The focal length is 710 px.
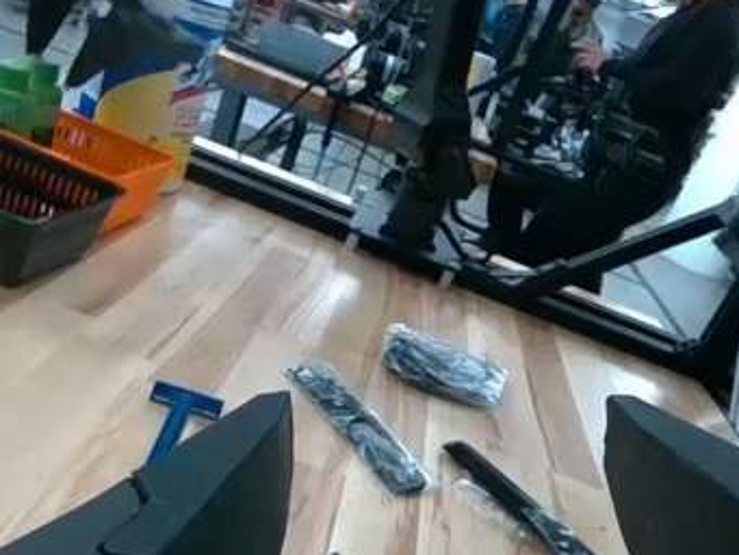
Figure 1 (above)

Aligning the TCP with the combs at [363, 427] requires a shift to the left.
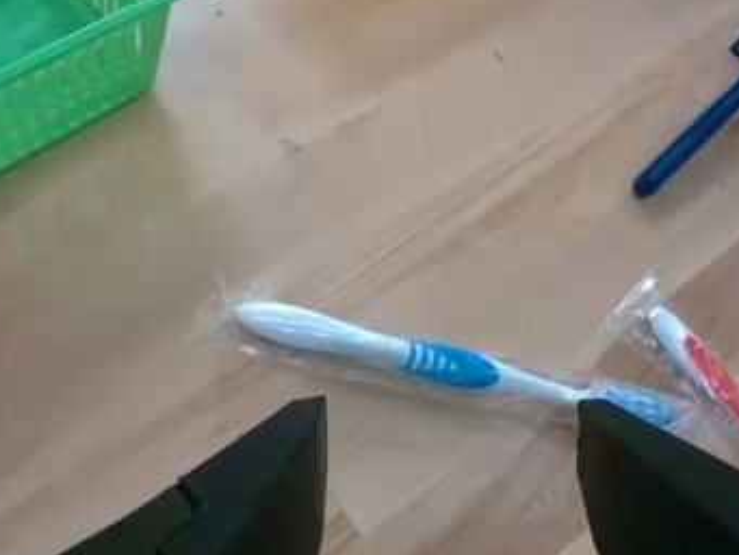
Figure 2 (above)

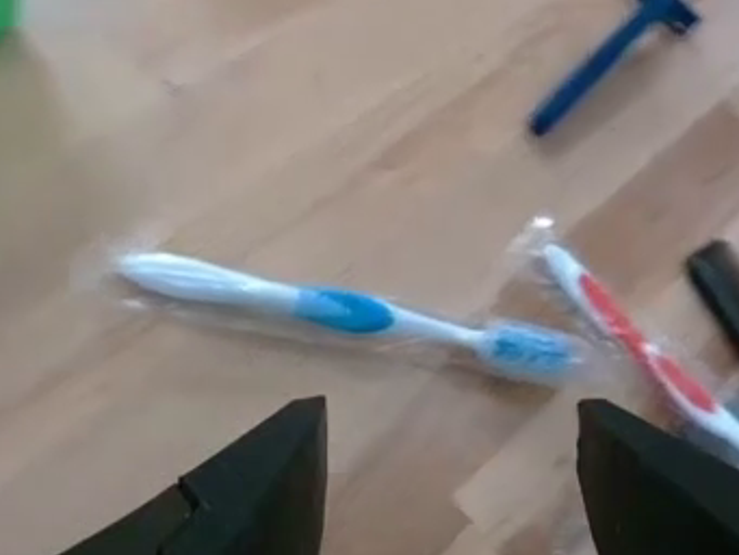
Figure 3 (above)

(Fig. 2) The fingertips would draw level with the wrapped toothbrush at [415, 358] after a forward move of 13 centimeters.
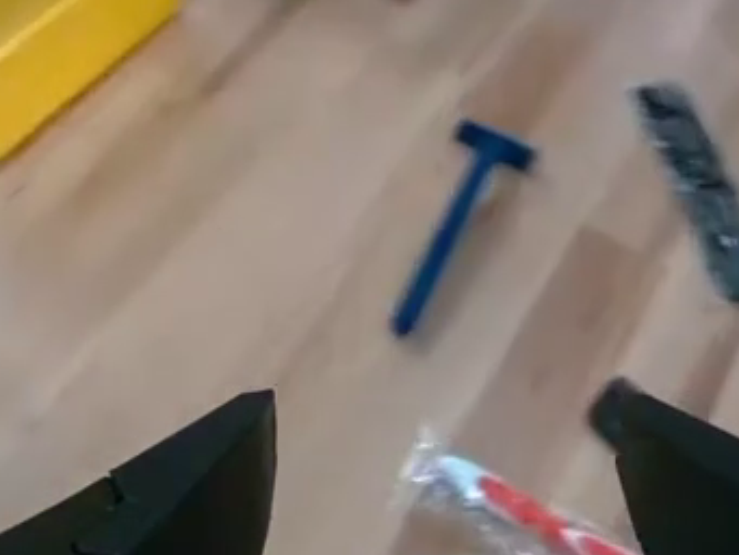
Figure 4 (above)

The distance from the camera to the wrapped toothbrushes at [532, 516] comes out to 26 centimeters.
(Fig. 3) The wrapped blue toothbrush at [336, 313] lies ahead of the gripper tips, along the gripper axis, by 13 centimeters.
